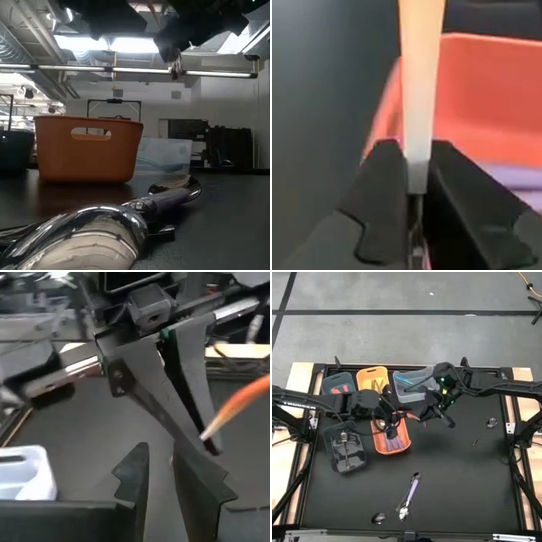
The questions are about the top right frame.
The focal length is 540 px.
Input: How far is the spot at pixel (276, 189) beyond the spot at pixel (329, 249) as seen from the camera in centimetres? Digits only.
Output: 30.5
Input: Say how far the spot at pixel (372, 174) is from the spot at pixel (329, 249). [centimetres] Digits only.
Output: 2.5
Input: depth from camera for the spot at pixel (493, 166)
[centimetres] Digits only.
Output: 35.8
